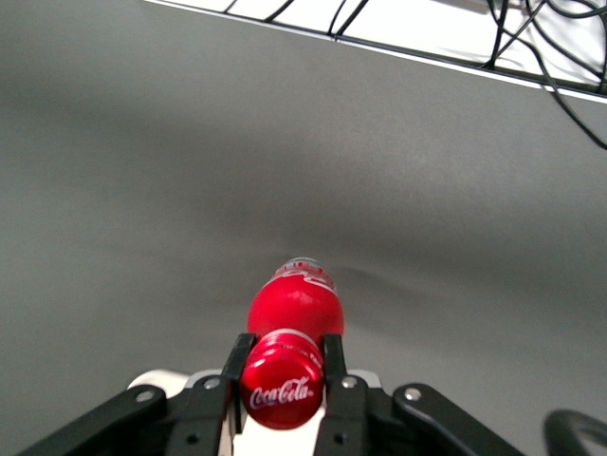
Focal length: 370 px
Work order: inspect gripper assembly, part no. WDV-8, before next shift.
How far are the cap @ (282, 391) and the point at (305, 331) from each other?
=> 3.9 cm.
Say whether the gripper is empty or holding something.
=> The gripper is closed around an object and is holding it.
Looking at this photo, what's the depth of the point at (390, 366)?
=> 36.8 cm.
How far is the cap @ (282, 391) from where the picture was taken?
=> 11.5 cm.
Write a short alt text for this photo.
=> A black robotic gripper holds a red Coca-Cola bottle by its cap above a plain grey surface, with dark cables at the top right.
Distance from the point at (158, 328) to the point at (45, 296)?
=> 12.0 cm.
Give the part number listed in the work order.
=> The part number listed is WDV-8.
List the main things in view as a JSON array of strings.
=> ["red Coca-Cola bottle", "black gripper fingers", "grey surface", "black cables"]
